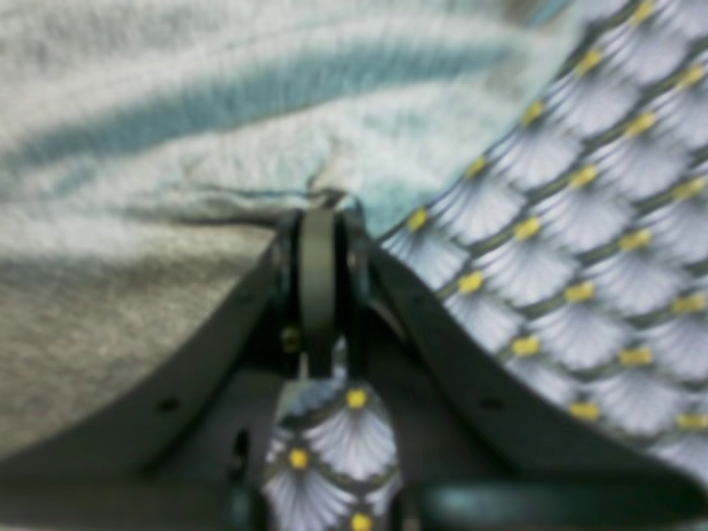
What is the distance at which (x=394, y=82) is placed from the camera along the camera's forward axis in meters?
0.136

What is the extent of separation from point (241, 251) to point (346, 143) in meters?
0.050

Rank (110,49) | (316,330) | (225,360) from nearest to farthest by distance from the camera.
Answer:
(225,360) → (316,330) → (110,49)

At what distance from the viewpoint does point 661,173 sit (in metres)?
0.145

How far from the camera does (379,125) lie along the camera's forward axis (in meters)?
0.136

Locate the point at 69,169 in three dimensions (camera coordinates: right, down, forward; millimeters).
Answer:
(-92, -31, 126)

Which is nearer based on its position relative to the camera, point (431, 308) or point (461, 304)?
point (431, 308)

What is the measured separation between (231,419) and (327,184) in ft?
0.285

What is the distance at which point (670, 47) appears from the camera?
0.145 metres

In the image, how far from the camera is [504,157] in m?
0.141

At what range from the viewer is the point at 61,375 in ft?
0.406

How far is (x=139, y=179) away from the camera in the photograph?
0.128m

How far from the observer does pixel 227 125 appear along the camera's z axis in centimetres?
13.1

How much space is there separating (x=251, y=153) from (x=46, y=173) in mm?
66

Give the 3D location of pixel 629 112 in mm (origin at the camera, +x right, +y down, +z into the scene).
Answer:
(95, -53, 144)

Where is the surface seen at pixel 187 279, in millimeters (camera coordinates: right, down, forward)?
(-55, 4, 130)

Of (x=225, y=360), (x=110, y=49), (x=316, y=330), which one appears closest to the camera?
(x=225, y=360)

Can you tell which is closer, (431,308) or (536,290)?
(431,308)

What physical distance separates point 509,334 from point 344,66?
0.105 m

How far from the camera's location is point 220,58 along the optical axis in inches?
5.08

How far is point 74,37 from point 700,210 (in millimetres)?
219

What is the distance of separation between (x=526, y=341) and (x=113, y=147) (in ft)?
0.496

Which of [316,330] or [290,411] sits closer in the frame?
[316,330]
